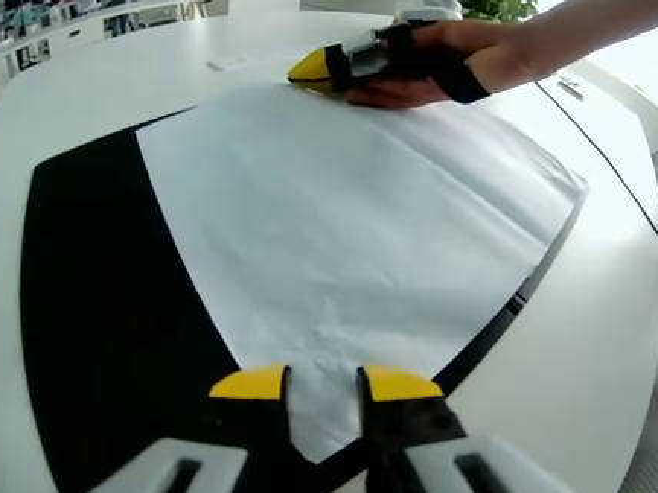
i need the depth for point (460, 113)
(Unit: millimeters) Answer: 325 millimeters
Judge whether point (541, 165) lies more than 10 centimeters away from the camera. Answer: Yes
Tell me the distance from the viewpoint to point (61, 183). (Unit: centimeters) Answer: 19.0 centimeters
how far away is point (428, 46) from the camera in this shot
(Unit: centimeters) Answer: 24.0 centimeters
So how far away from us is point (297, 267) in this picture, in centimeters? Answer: 16.4 centimeters
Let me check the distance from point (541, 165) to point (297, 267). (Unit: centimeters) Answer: 26.5 centimeters
